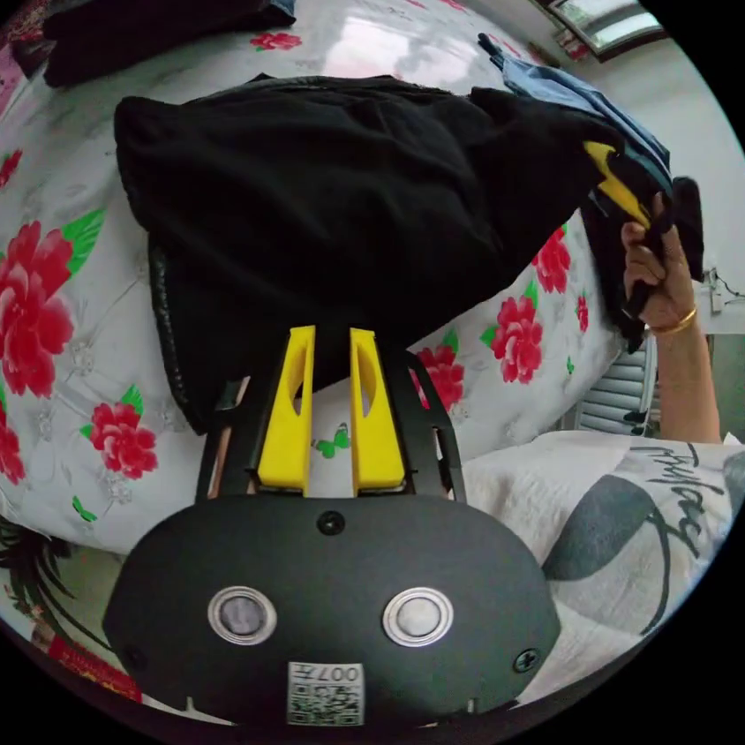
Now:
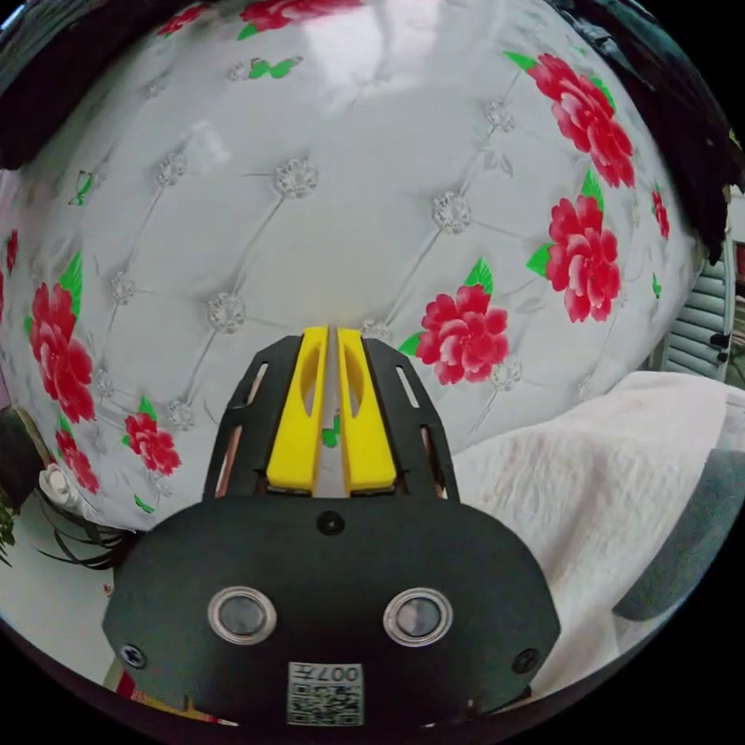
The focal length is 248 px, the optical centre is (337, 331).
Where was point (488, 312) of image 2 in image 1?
[452, 366]
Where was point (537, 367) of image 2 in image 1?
[479, 410]
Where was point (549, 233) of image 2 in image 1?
[497, 319]
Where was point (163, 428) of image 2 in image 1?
[147, 425]
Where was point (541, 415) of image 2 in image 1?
[480, 447]
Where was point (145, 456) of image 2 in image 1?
[107, 454]
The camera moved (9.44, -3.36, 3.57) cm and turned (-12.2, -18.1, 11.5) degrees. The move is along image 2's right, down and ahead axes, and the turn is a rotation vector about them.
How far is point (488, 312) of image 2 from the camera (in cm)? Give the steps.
Match in image 1: (452, 366)
Lens distortion: too large to triangulate
Depth ~ 19.1 cm
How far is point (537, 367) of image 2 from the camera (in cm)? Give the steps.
Match in image 1: (479, 410)
Lens distortion: too large to triangulate
Depth ~ 19.4 cm
